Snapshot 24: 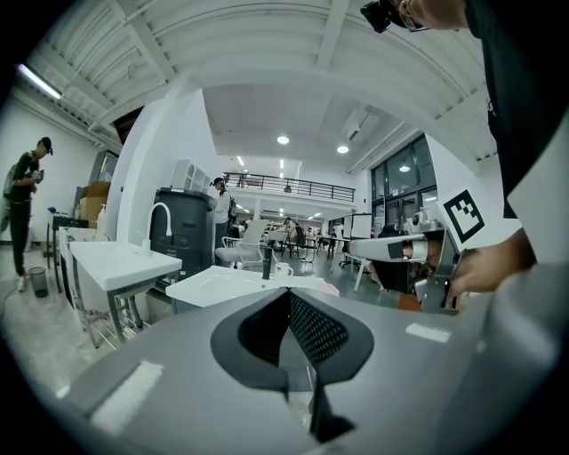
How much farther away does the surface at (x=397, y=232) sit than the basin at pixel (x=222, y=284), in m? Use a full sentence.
Seen from the camera, the surface at (x=397, y=232) lies further off than the basin at pixel (x=222, y=284) by about 1.6 m.
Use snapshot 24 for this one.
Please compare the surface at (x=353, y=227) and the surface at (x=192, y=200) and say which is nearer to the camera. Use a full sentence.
Looking at the surface at (x=353, y=227) and the surface at (x=192, y=200), what sits nearer the lens is the surface at (x=192, y=200).
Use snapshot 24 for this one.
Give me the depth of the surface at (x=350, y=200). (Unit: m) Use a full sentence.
The camera is separated from the surface at (x=350, y=200) by 6.8 m.
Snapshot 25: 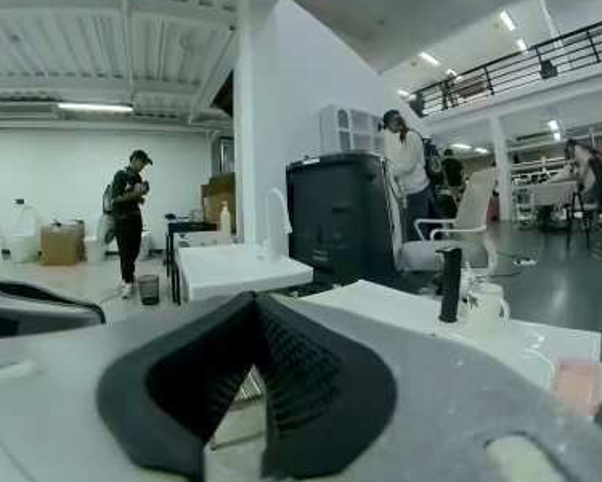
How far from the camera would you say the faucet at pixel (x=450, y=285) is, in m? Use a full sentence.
In this image, the depth of the faucet at pixel (x=450, y=285) is roughly 0.5 m.
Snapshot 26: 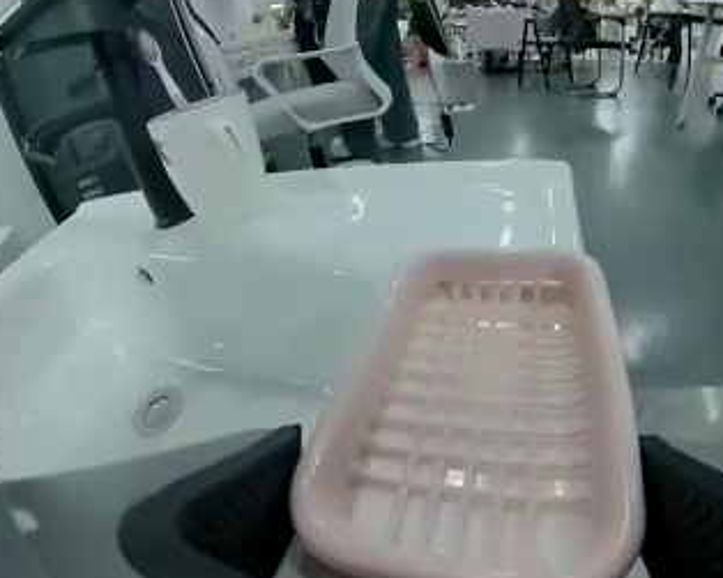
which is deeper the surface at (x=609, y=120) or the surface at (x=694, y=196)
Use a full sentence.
Between the surface at (x=609, y=120) and the surface at (x=694, y=196), the object deeper in the scene is the surface at (x=609, y=120).
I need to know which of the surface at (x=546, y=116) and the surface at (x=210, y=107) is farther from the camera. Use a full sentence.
When the surface at (x=546, y=116) and the surface at (x=210, y=107) are compared by camera distance, the farther is the surface at (x=546, y=116).
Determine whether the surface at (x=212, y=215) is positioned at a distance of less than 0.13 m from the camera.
no
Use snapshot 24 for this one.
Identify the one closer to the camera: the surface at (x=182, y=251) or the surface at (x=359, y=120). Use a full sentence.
Measured from the camera, the closer of the surface at (x=182, y=251) and the surface at (x=359, y=120) is the surface at (x=182, y=251).
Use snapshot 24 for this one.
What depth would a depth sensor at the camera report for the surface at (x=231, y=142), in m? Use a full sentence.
The camera sees the surface at (x=231, y=142) at a depth of 5.9 m.
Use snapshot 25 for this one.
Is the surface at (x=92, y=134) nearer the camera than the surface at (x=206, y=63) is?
no
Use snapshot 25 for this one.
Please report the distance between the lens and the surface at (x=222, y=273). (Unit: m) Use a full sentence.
The range from the camera to the surface at (x=222, y=273) is 0.9 m.
